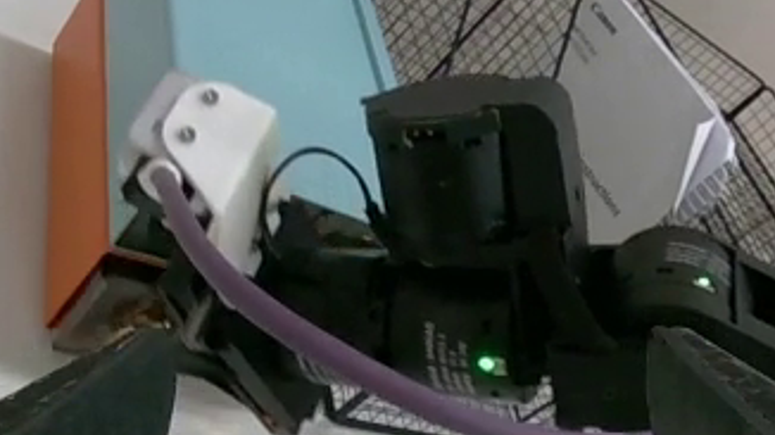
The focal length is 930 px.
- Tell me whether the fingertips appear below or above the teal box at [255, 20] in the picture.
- below
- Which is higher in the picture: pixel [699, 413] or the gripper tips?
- the gripper tips
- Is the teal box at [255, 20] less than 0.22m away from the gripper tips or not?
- no
